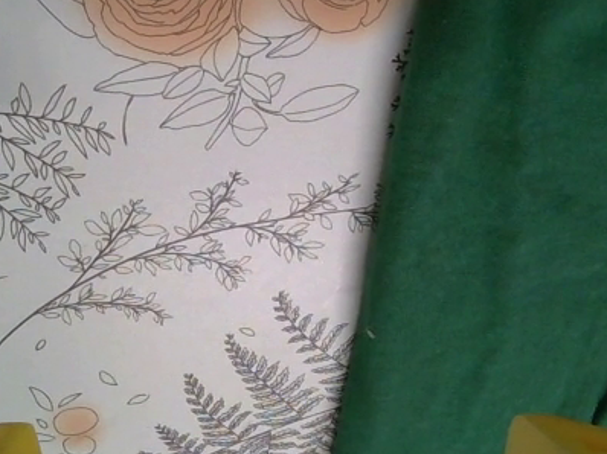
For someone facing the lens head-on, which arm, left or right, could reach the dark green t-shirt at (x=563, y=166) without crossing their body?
left
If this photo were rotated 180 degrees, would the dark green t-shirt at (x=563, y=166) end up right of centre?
no
